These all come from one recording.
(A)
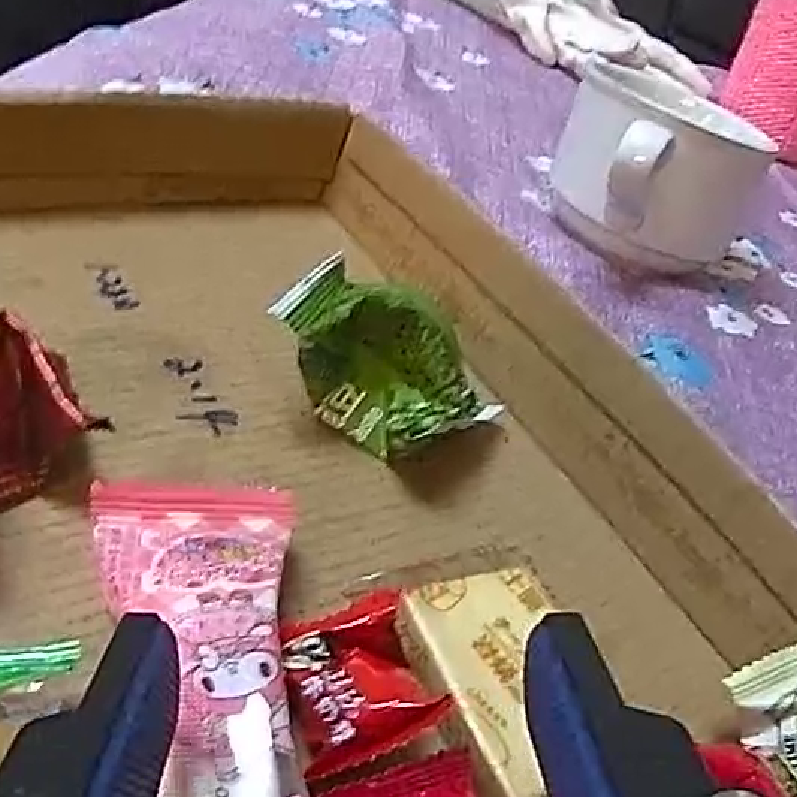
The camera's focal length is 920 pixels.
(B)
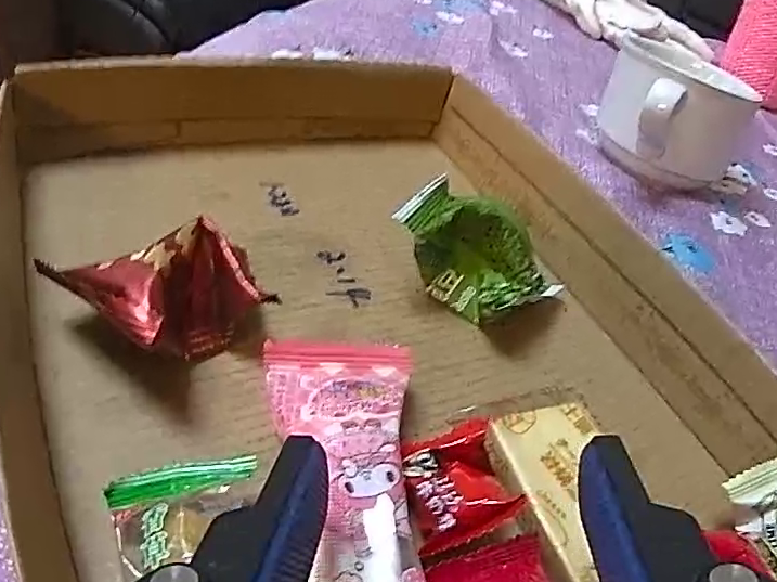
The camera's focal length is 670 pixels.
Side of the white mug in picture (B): right.
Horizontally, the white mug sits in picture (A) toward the right.
